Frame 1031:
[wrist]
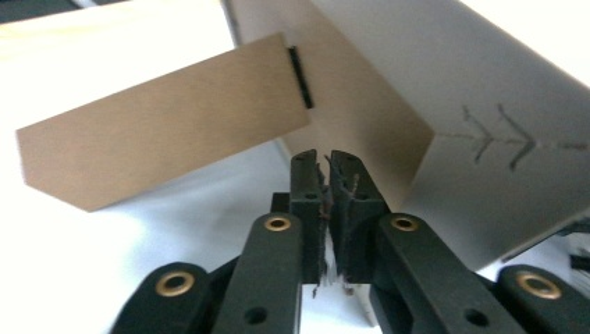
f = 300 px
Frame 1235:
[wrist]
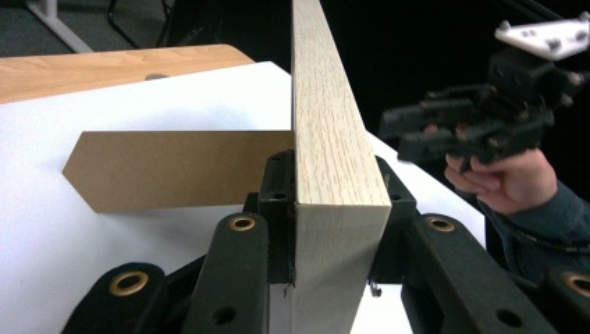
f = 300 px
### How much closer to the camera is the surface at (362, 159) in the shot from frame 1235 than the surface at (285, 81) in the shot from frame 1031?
9.1 centimeters

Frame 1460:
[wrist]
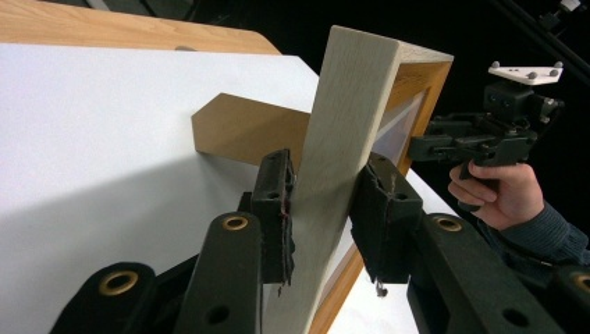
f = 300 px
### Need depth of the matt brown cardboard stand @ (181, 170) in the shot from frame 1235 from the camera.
24.2 centimeters

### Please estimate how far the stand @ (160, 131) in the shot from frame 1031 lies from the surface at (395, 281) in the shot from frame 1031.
15.0 centimeters

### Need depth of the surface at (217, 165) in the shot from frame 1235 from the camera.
24.6 centimeters

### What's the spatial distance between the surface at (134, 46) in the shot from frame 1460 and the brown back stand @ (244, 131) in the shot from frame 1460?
20.9 centimeters

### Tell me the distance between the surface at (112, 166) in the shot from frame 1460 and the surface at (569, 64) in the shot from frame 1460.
113.9 centimeters

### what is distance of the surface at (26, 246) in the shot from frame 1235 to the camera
19.2 centimeters

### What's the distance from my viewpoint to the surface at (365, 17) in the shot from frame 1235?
100.1 centimeters

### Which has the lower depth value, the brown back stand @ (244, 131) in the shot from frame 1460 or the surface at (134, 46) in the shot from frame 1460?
the brown back stand @ (244, 131) in the shot from frame 1460

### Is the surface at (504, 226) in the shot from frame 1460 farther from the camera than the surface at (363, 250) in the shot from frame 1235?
yep

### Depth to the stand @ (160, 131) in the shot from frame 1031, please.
16.9 centimeters

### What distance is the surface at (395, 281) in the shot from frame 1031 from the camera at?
6.2 centimeters

